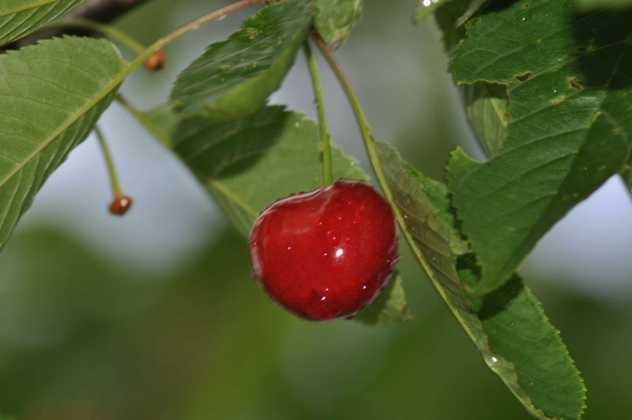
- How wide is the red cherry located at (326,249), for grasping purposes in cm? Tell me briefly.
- Just about 2.0 cm.
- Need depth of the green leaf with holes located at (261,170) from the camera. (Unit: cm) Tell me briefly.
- Somewhere near 20.0 cm.
